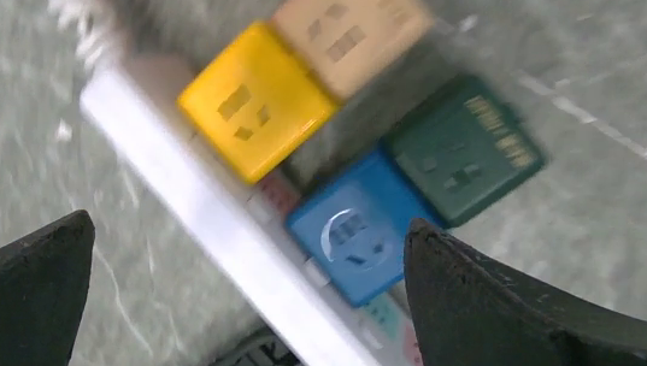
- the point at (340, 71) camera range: 25 centimetres
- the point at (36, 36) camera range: 32 centimetres
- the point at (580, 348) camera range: 7 centimetres
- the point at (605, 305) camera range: 32 centimetres
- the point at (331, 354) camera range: 25 centimetres
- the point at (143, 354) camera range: 35 centimetres
